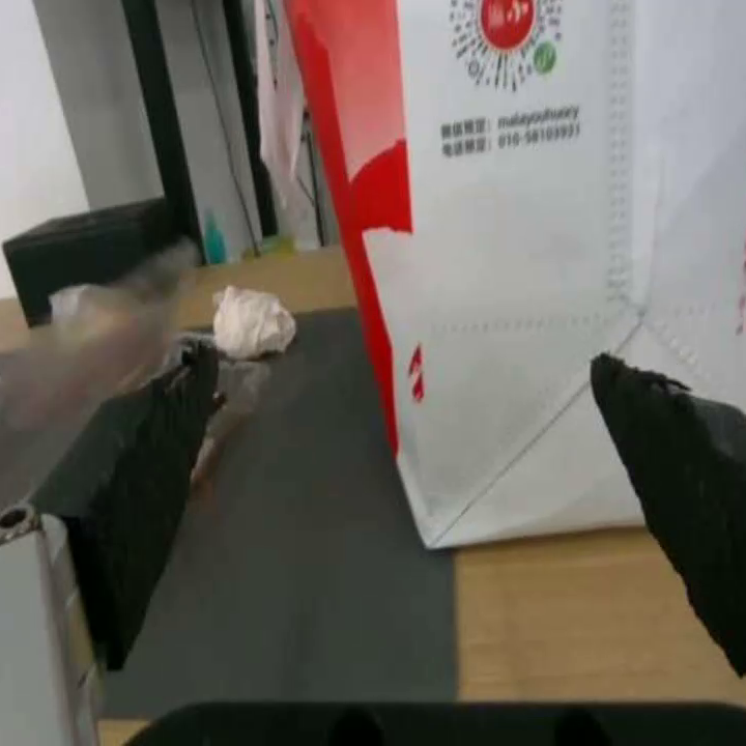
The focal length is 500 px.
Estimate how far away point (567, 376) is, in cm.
24.3
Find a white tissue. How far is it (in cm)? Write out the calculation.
Position in the image: (253, 324)
Edge pixels: (213, 322), (294, 322)
Size in the image = 294 − 213 = 81 px
True size ≈ 8.3 cm
Distance = focal length × true size / size in the image = 500 × 8.3 / 81 = 51.2 cm
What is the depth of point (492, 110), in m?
0.223
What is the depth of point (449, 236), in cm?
24.0
